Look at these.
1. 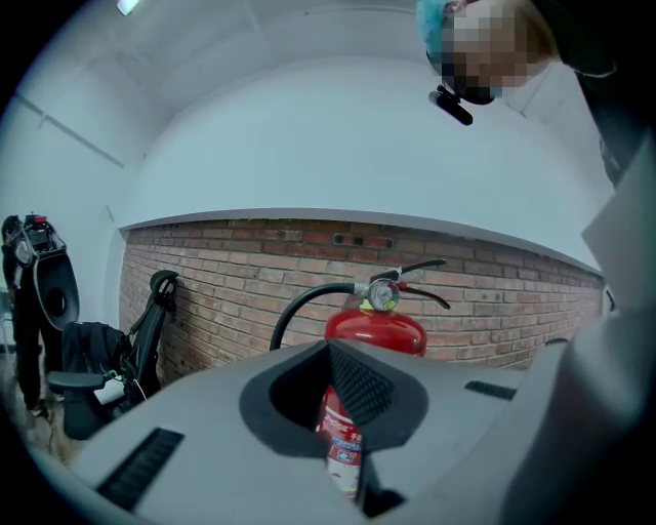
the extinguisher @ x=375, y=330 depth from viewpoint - 15.0 centimeters
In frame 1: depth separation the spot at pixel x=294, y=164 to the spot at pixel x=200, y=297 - 12.8 centimeters
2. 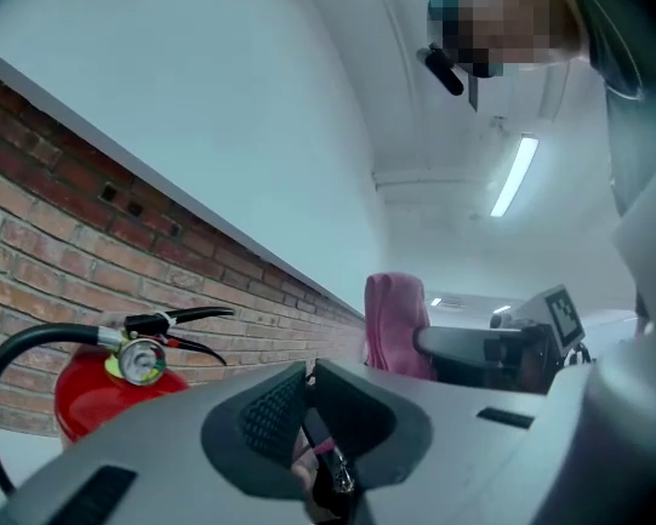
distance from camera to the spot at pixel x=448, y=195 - 217.4 centimeters
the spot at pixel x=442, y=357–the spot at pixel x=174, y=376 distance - 24.7 centimeters
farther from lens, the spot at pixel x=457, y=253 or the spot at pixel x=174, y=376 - the spot at pixel x=457, y=253
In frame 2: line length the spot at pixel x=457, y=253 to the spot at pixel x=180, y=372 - 376.3 centimeters
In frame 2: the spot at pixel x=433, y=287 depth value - 316.9 centimeters
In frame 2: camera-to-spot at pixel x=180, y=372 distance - 39.2 centimeters
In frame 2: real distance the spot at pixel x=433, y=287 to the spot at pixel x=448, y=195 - 170.1 centimeters
